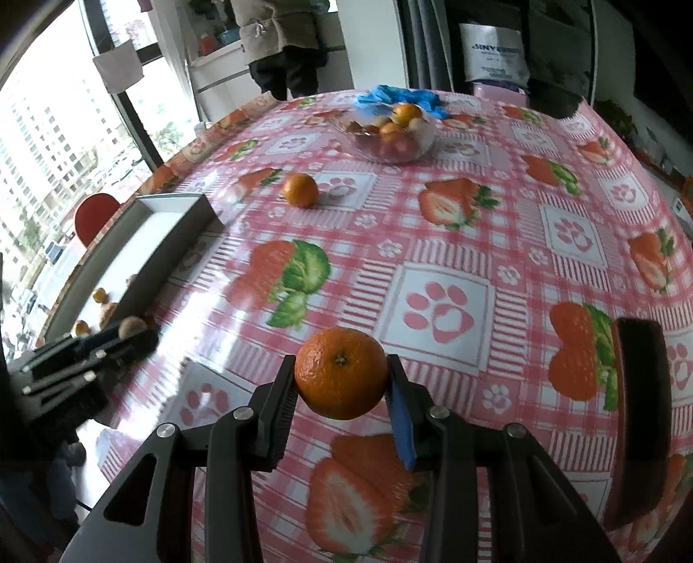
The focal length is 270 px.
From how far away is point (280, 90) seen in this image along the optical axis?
100.4cm

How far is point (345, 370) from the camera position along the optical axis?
0.097 metres

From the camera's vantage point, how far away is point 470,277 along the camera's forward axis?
0.571 ft

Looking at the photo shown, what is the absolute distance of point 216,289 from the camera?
21.7cm

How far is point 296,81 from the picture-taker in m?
0.938

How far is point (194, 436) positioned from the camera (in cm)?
6.7

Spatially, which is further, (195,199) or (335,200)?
(195,199)

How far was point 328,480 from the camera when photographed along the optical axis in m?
0.121

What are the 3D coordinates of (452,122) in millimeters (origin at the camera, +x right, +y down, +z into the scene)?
(179, -275, 329)

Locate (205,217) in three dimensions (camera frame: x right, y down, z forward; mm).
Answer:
(-158, -92, 274)

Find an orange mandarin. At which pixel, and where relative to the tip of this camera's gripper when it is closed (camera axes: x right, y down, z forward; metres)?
(341, 373), offset (-0.001, -0.008, -0.033)

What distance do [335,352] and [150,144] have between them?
6.331ft

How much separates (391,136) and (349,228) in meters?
0.117

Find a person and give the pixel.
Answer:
(282, 48)

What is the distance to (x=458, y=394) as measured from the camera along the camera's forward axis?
0.440ft

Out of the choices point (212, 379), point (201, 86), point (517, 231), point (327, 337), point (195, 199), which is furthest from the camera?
point (201, 86)

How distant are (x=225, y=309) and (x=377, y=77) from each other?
128.8 centimetres

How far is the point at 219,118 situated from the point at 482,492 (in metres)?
2.084

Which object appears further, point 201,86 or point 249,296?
point 201,86
